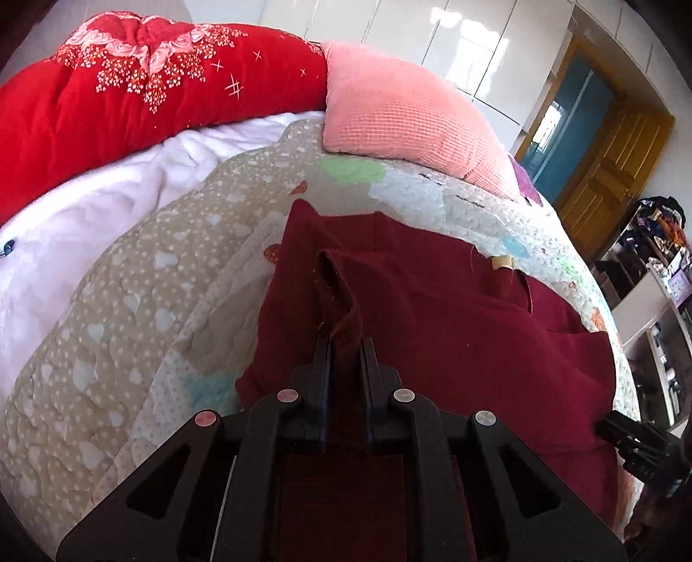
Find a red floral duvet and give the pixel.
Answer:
(130, 82)

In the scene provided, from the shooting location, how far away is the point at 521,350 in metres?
0.149

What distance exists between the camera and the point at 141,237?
15.3 centimetres

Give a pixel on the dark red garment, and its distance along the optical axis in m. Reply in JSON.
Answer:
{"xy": [453, 336], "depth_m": 0.149}

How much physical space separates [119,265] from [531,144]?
126.27 inches

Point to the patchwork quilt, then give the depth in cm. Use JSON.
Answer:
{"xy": [130, 311], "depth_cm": 12.1}

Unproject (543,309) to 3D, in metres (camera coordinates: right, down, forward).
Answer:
(0.216, 0.029, 0.227)

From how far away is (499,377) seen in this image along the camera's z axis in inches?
5.31

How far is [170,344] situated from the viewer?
0.402 feet

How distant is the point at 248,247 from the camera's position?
188 mm

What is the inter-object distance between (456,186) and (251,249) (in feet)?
1.134

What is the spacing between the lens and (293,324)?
0.132 meters

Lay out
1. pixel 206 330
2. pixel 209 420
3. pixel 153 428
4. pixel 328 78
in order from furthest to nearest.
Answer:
pixel 328 78
pixel 206 330
pixel 153 428
pixel 209 420

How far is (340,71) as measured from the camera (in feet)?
1.192

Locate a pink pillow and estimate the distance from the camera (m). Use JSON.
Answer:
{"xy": [403, 108], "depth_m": 0.315}

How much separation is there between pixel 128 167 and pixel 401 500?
1.243 ft

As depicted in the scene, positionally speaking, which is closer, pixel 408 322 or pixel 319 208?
pixel 408 322

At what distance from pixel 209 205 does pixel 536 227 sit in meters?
0.557

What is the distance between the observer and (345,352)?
108 millimetres

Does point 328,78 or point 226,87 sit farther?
point 328,78

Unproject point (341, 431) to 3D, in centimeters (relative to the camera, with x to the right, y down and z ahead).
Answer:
(-0.1, 6.2, 9.9)
